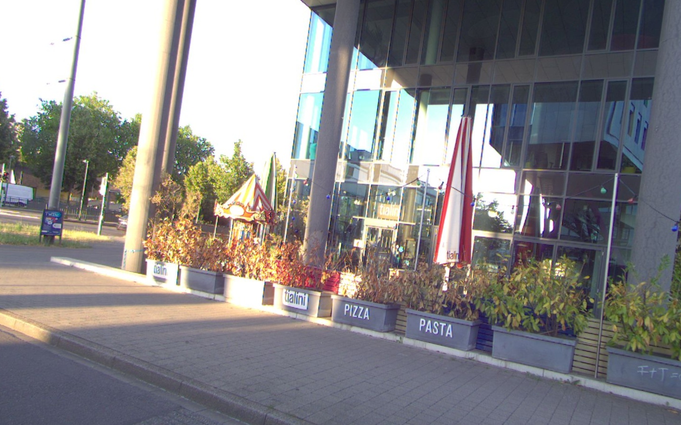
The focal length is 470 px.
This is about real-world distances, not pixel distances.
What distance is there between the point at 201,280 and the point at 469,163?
6.30 metres

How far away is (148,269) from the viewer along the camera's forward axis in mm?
10122

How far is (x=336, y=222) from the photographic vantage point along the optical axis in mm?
18165

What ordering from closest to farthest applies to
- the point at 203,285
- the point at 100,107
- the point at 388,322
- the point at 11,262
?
the point at 388,322 → the point at 203,285 → the point at 11,262 → the point at 100,107

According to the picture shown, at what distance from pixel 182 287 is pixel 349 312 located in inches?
156

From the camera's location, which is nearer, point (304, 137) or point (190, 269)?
point (190, 269)

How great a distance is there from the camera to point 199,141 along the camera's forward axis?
79.9 meters

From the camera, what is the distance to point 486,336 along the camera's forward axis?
6624mm

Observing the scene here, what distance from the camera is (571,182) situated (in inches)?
542

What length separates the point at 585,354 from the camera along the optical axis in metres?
5.91

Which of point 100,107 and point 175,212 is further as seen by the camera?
point 100,107

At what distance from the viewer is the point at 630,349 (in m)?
5.23

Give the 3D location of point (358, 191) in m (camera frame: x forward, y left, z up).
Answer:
(20.16, -0.81, 0.84)

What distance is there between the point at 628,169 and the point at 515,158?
10.4ft

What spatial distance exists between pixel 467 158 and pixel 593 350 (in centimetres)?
559

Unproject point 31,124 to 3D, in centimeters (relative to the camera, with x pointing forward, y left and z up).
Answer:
(6428, 4041, 1099)

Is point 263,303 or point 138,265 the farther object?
point 138,265

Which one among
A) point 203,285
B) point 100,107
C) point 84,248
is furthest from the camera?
point 100,107

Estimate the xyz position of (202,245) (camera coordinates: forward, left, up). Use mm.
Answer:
(9268, 2686, -631)

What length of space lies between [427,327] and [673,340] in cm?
294

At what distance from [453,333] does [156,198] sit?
330 inches

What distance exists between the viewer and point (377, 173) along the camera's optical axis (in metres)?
17.4

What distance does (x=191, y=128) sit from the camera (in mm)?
78715
